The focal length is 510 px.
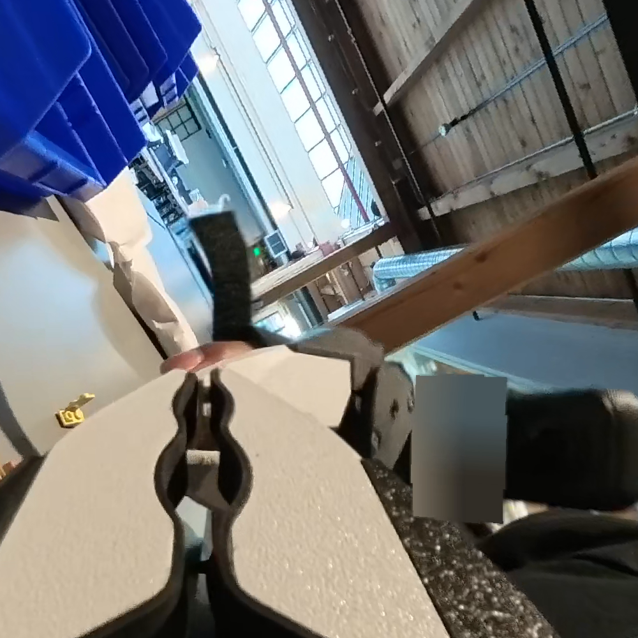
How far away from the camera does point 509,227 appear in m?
1.951

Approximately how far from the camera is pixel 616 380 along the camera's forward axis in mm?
3576

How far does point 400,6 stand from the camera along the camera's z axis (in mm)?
5441

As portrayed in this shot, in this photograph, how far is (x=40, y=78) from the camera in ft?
0.837

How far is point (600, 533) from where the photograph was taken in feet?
1.167

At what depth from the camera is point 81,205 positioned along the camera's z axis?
48.9 centimetres
